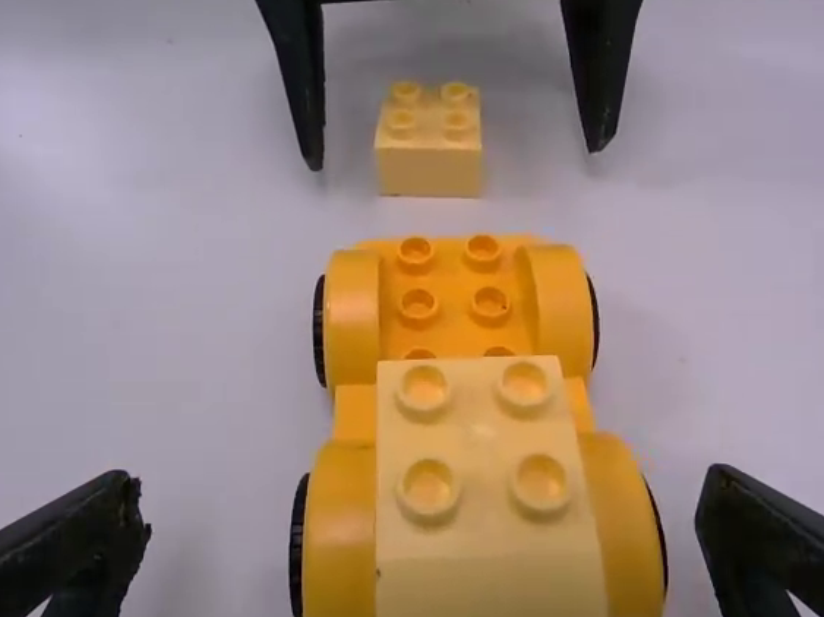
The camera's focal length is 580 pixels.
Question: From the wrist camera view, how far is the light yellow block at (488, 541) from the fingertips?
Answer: around 1.7 centimeters

